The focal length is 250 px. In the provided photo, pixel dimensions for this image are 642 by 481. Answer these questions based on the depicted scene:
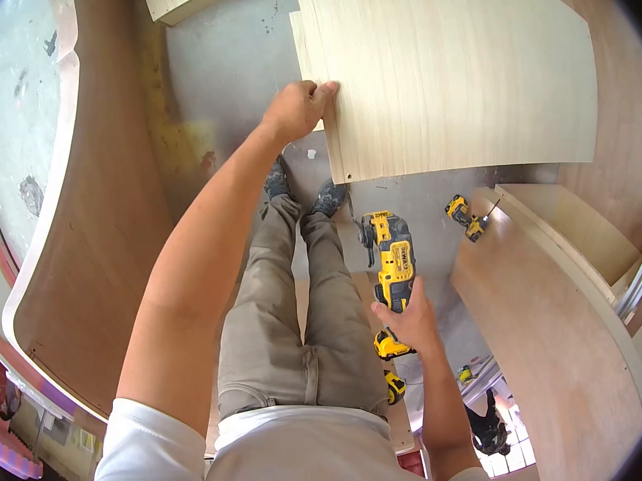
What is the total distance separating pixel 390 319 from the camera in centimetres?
40.9

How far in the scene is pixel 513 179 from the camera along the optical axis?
111.3 cm

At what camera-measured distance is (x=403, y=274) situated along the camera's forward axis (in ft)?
1.365

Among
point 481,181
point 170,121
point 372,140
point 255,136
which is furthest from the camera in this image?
point 481,181

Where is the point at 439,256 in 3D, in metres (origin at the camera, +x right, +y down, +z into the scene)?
(0.647, 0.088, 1.281)

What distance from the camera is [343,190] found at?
1.021 meters

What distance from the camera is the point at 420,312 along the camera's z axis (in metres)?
0.392

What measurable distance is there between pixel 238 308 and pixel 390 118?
1.563 feet

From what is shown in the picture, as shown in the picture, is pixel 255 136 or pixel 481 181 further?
pixel 481 181

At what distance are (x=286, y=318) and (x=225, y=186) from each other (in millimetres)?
381

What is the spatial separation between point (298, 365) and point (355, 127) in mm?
437

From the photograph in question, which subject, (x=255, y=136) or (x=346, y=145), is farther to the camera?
(x=346, y=145)

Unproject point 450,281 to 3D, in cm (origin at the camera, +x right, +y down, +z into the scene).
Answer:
(80.7, 25.8, 142.2)

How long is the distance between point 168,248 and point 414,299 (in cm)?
37.8

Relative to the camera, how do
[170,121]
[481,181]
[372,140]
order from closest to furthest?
[372,140], [170,121], [481,181]

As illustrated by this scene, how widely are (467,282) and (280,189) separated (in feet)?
3.483

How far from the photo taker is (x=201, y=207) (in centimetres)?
22.4

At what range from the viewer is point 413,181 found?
3.435 ft

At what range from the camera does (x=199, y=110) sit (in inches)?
31.52

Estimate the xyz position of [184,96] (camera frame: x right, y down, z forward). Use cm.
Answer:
(-51.7, -55.9, 75.5)

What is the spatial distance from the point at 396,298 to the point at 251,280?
0.346 metres

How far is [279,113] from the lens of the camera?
0.282 metres
